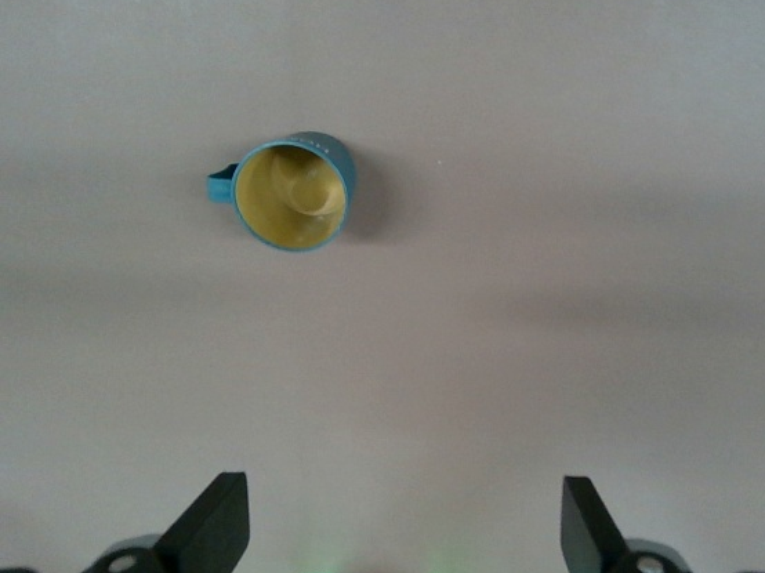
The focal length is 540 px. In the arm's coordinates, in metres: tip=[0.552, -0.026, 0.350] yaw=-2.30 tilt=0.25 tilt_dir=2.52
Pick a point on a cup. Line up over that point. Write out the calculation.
Cup: at (290, 188)
Where the gripper would land: (418, 221)
Offset right in the image ≈ -0.114 m
Offset up in the image ≈ 0.033 m
Image right, in the arm's axes = (cos(yaw), sin(yaw)) = (cos(-2.30), sin(-2.30)) = (-0.666, -0.746)
Image up, in the arm's axes = (-sin(yaw), cos(yaw)) = (0.746, -0.666)
Move = offset right × image right + offset up × image up = -0.114 × (-0.666, -0.746) + 0.033 × (0.746, -0.666) = (0.101, 0.063) m
New position = tip + move = (0.552, -0.026) + (0.101, 0.063) = (0.653, 0.037) m
Length of the move = √(0.101² + 0.063²) = 0.119 m
Lined up before moving (within 0.02 m)? 0.119 ≥ 0.02, so no
